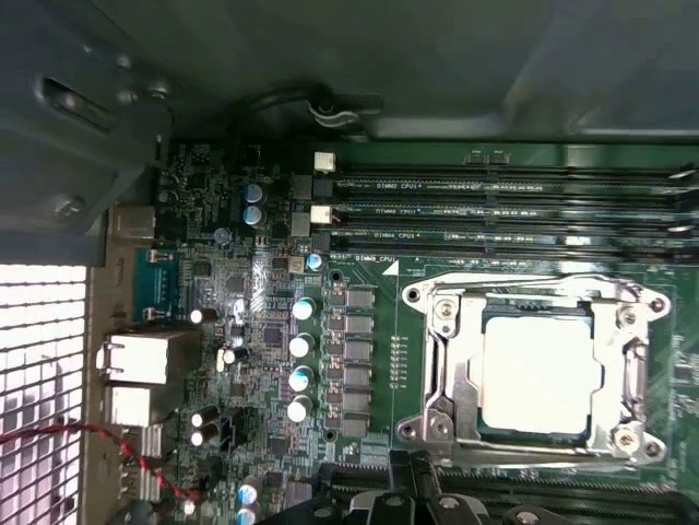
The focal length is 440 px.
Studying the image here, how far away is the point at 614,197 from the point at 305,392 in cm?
14.4

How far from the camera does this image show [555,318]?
163 mm

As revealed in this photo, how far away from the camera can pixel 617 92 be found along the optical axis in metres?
0.131

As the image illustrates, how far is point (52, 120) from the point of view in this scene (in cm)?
10.3

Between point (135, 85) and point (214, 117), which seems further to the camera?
point (214, 117)

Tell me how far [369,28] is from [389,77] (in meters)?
0.026

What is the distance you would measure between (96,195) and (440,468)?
15.5 cm

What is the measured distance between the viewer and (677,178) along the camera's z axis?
0.163 m

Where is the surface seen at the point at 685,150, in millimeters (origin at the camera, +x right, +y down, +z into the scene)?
(128, -44, 164)

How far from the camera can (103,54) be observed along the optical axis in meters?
0.111

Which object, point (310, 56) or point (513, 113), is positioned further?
point (513, 113)

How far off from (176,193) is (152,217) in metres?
0.028

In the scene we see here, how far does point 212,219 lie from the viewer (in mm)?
186

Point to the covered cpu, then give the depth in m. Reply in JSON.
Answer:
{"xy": [541, 373], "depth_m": 0.163}

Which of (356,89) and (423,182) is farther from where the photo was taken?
(423,182)

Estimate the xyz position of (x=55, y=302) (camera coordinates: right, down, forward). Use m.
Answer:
(-0.094, 0.011, 0.139)

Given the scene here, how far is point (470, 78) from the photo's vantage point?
12.8cm

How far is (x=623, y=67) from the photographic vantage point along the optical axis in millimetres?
116
